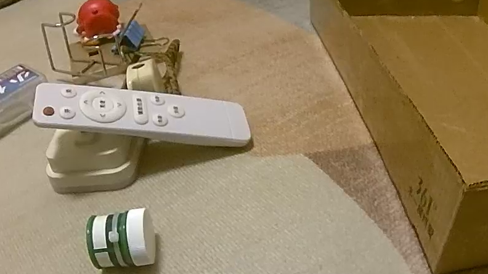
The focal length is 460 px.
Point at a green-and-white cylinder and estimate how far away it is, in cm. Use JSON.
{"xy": [118, 238], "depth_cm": 23.5}
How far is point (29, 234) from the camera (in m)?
0.277
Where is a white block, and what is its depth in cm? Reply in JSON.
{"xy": [90, 164], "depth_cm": 29.0}
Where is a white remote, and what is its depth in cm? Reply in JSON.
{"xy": [140, 114], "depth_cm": 28.7}
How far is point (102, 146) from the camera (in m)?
0.289
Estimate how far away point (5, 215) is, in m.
0.292
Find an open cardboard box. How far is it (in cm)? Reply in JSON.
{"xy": [438, 170], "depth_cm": 21.0}
